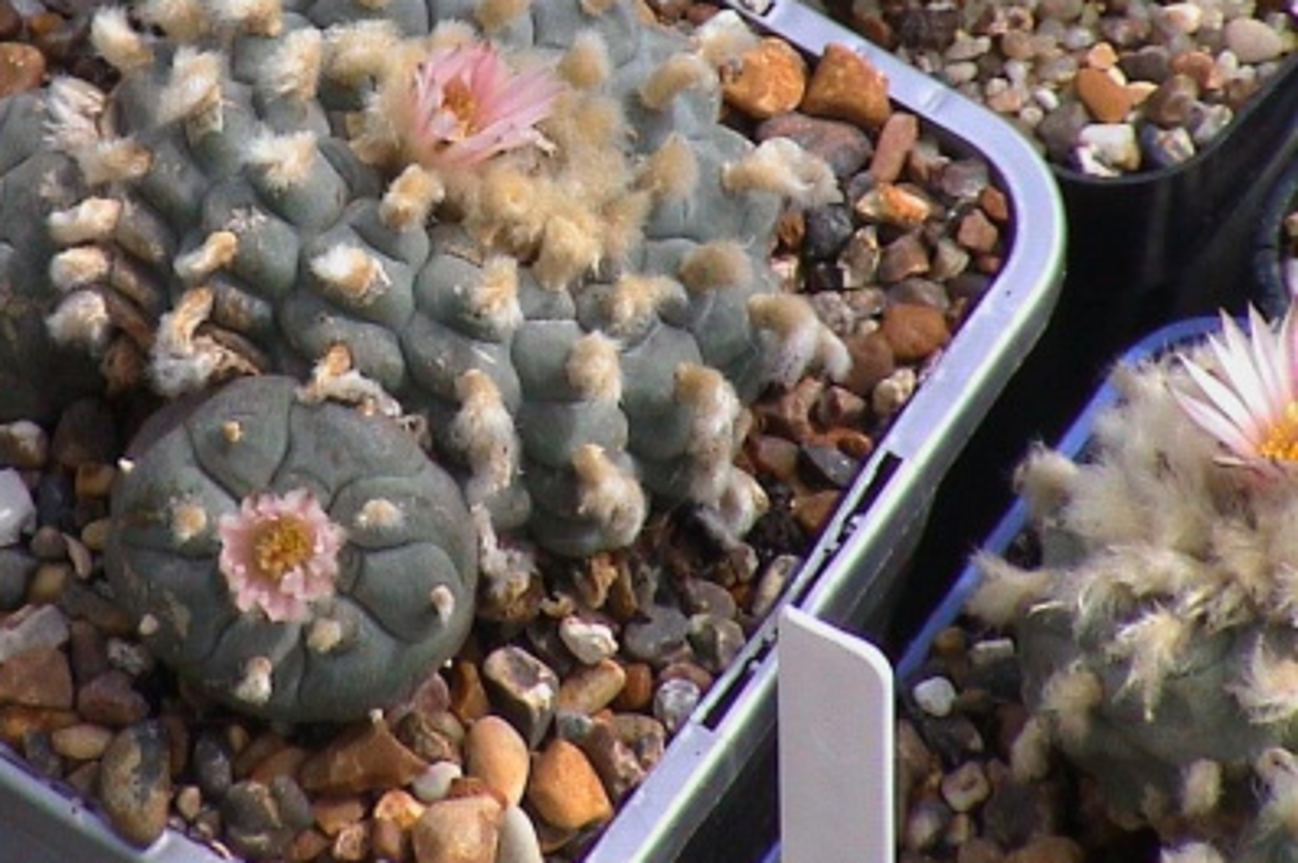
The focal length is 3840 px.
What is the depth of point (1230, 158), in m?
0.623
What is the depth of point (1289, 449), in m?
0.521
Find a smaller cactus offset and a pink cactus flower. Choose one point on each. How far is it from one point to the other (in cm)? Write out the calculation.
Smaller cactus offset: at (292, 550), depth ≈ 48.6 cm
Pink cactus flower: at (475, 106), depth ≈ 51.0 cm
Gap in the image plane ≈ 6.2 cm
Depth gap = 51.0 − 48.6 = 2.4 cm
Distance = √(gap in the image plane² + depth gap²) = √(6.2² + 2.4²) = 6.6 cm
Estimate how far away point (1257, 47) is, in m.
0.642
